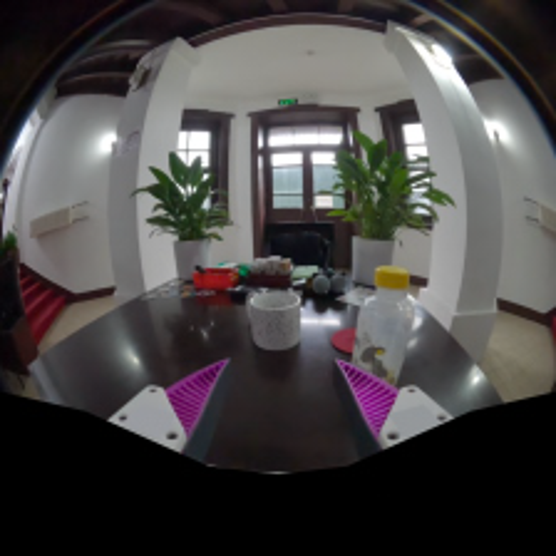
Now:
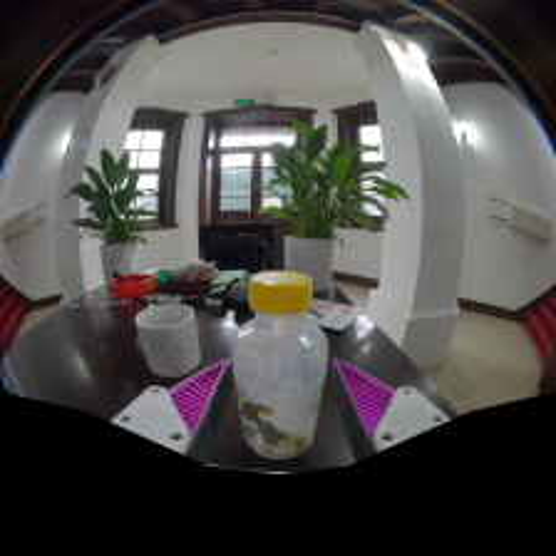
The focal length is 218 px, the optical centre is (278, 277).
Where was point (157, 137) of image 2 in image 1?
[204, 138]
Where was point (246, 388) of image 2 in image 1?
[371, 336]
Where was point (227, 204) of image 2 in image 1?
[279, 202]
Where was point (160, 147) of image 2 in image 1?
[208, 147]
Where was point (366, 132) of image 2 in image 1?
[409, 130]
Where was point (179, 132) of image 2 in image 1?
[227, 132]
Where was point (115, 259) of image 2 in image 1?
[191, 254]
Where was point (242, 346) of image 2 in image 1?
[368, 309]
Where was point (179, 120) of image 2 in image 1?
[225, 120]
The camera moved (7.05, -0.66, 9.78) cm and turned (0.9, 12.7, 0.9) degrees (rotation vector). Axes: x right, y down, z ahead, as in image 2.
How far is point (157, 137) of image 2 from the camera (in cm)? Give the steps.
Same point in image 1: (204, 138)
Lens distortion: too large to triangulate
Estimated depth ≈ 265.5 cm
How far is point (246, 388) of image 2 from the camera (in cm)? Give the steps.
Same point in image 1: (371, 336)
Lens distortion: too large to triangulate
Estimated depth ≈ 12.6 cm
